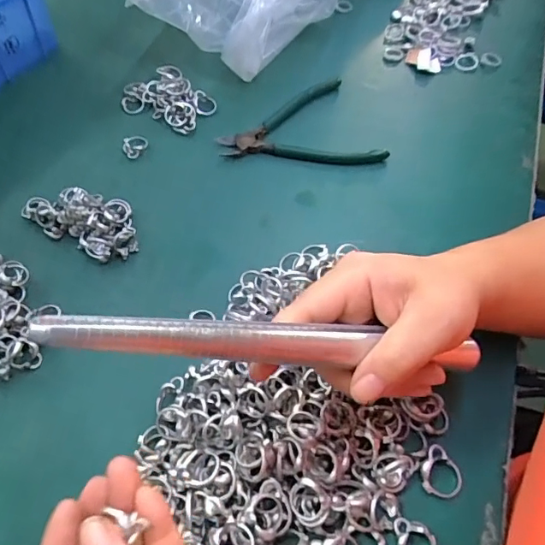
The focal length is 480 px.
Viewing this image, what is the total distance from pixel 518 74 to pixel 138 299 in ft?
1.40

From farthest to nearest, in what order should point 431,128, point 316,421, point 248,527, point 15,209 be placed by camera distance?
point 431,128 → point 15,209 → point 316,421 → point 248,527

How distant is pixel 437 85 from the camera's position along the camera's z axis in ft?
1.63

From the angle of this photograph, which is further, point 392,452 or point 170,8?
point 170,8

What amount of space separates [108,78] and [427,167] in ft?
1.16

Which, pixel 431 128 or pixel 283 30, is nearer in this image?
pixel 431 128

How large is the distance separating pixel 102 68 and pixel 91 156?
0.13 metres

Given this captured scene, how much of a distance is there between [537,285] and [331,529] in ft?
0.60

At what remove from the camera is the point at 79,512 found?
0.20 metres

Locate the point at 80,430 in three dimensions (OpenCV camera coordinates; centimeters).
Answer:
(-12.8, 10.4, 30.8)

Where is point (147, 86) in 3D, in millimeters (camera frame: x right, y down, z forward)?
(-133, -197, 486)

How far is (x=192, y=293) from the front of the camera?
36.9 cm

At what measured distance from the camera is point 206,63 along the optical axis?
1.686 ft

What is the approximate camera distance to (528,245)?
306 millimetres

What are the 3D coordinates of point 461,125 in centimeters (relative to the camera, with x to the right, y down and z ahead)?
(17.1, -13.7, 46.2)

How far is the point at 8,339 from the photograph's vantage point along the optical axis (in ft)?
1.06

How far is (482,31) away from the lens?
52.9 cm

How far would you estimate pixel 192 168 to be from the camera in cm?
44.7

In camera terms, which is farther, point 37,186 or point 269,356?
point 37,186

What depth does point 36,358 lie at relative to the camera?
12.98 inches

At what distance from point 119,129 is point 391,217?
0.928 ft

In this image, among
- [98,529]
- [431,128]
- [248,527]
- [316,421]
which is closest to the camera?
[98,529]

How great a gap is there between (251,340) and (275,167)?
0.27 meters
